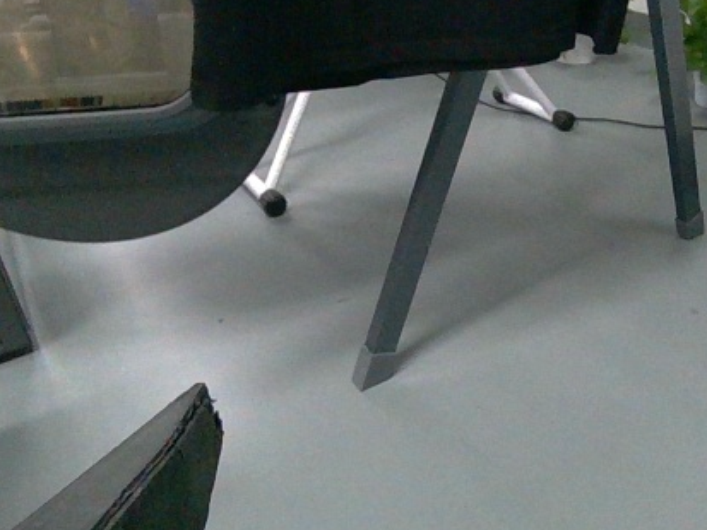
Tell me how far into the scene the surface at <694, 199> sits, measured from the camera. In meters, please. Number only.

1.12

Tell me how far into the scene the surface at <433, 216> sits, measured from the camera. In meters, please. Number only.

0.78

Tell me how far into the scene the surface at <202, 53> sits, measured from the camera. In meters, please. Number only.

0.55

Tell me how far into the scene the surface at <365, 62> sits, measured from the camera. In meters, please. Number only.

0.59

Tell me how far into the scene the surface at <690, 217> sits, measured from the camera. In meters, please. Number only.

1.15

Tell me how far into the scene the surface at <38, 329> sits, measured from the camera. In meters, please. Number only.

1.06

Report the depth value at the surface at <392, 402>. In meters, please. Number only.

0.89

